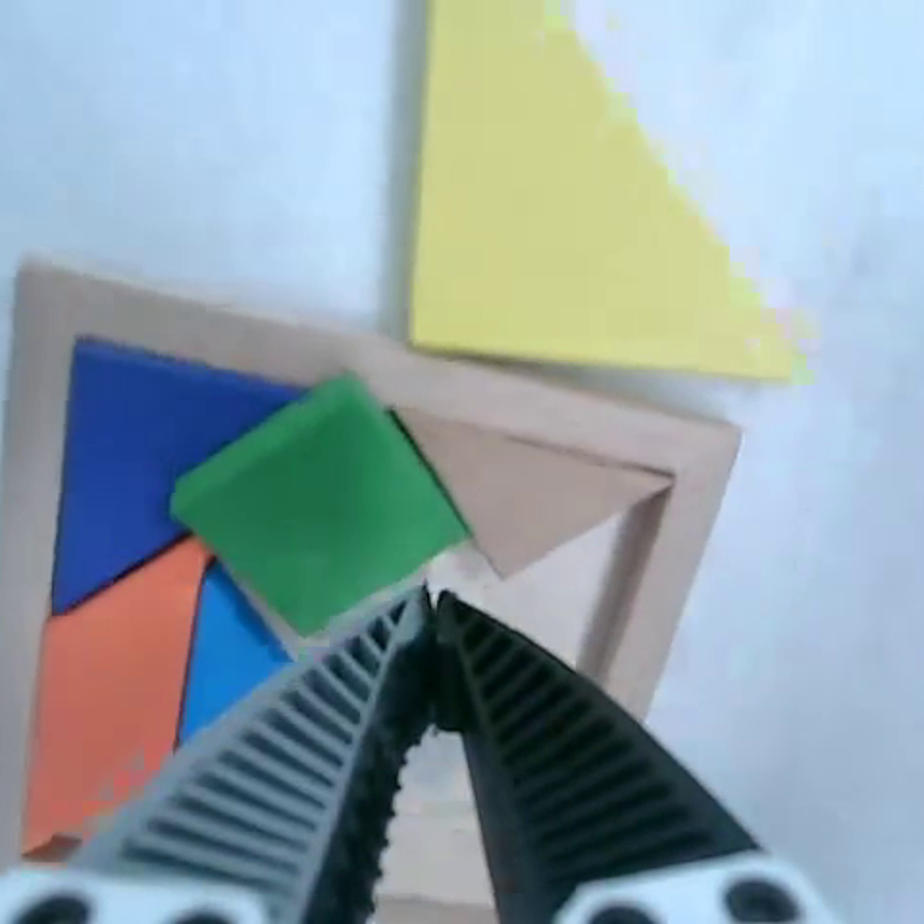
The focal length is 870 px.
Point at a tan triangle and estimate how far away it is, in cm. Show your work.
Position in the image: (528, 499)
Edges: (500, 574), (534, 444)
Apparent span = sqrt((534 - 500)^2 + (574 - 444)^2) = 134 px
Actual span ≈ 2.4 cm
Distance = focal length * actual span / apparent span = 870 * 2.4 / 134 = 15.6 cm
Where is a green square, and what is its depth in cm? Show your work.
Position in the image: (322, 509)
Edges: (232, 569), (412, 447)
Apparent span = sqrt((412 - 232)^2 + (569 - 447)^2) = 217 px
Actual span ≈ 3.6 cm
Distance = focal length * actual span / apparent span = 870 * 3.6 / 217 = 14.4 cm
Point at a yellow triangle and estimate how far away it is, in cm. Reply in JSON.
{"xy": [563, 249], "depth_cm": 13.4}
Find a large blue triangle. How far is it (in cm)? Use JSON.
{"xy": [151, 414], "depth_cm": 13.9}
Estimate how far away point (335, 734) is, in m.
0.099
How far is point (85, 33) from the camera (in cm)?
12.8
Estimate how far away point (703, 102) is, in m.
0.134
